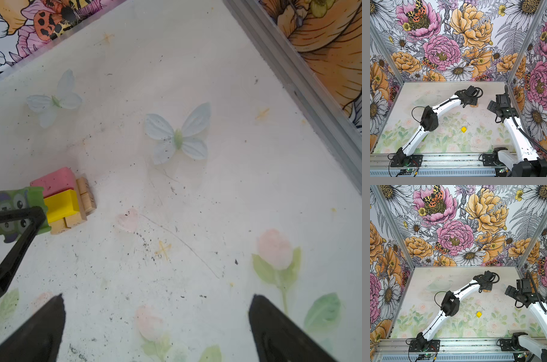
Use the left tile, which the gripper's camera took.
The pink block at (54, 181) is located 0.250 m from the end effector's fingertips.
